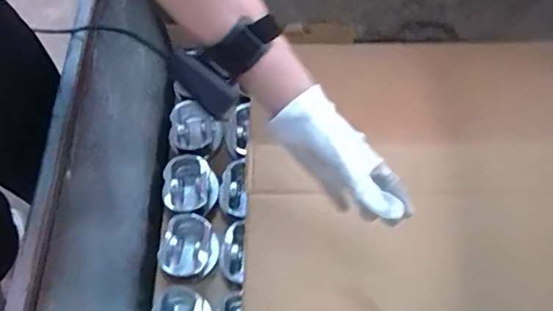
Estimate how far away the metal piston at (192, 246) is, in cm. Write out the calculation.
Opposite edges: (188, 213), (188, 278)
Physical size: about 10.4 cm
Size in pixels = 278 - 213 = 65 px
Focal length: about 480 px
Depth = focal length * physical size / size in pixels = 480 * 10.4 / 65 = 76.8 cm
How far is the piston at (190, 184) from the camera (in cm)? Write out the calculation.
Opposite edges: (190, 154), (190, 212)
Physical size: about 9.7 cm
Size in pixels = 212 - 154 = 58 px
Depth = focal length * physical size / size in pixels = 480 * 9.7 / 58 = 80.3 cm
